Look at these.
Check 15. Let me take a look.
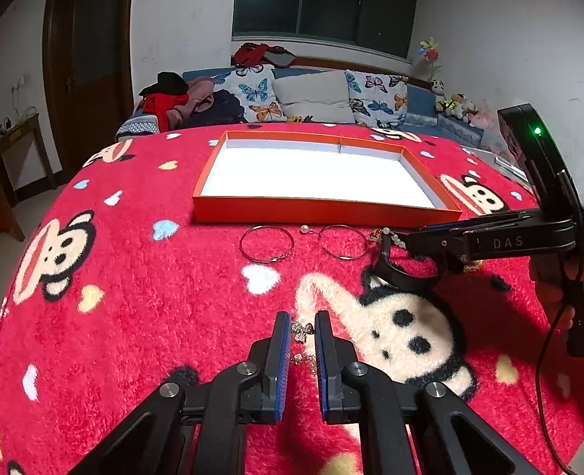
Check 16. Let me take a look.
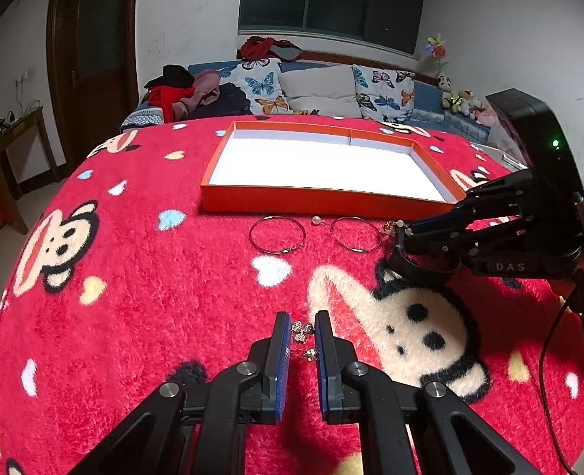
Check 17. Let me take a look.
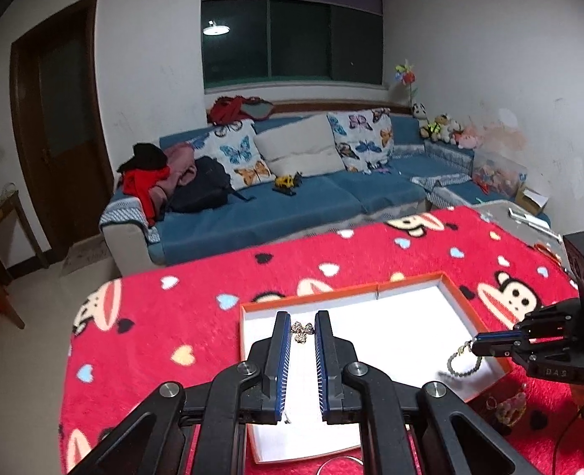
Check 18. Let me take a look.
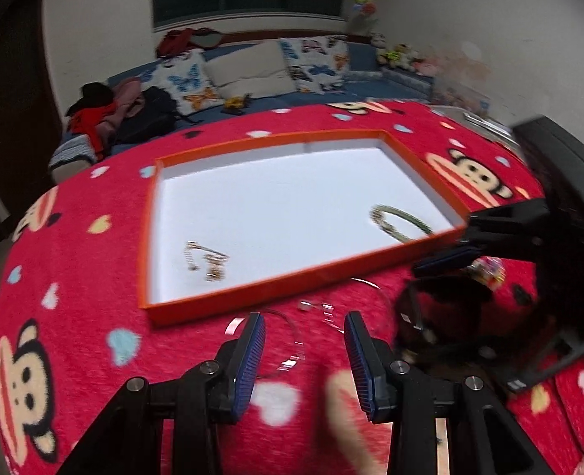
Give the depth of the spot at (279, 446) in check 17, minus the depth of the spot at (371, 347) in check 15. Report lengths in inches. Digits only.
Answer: 1.0
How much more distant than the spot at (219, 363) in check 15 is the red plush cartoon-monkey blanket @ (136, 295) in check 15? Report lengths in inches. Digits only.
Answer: 1.3
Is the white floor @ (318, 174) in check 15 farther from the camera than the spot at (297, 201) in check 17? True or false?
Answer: False
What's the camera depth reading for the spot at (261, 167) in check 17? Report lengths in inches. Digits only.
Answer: 63.3
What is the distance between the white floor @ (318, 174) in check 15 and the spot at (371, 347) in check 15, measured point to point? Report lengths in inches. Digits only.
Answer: 9.5
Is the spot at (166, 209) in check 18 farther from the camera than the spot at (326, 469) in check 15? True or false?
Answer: True
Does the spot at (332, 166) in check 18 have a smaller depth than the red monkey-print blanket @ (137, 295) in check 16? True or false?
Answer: False
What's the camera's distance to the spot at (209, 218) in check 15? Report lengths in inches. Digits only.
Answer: 9.7
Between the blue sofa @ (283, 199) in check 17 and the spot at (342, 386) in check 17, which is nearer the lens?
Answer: spot at (342, 386) in check 17
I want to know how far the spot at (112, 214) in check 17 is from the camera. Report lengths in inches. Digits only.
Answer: 37.9
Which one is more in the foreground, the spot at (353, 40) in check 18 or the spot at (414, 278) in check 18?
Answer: spot at (414, 278) in check 18
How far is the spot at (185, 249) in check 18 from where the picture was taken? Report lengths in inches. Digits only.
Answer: 8.2
